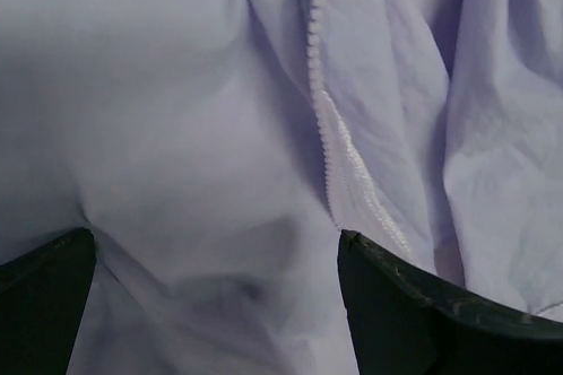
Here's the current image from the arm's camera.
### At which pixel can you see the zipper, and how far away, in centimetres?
(329,140), 16.1 cm

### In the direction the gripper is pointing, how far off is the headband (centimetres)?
No headband in this image

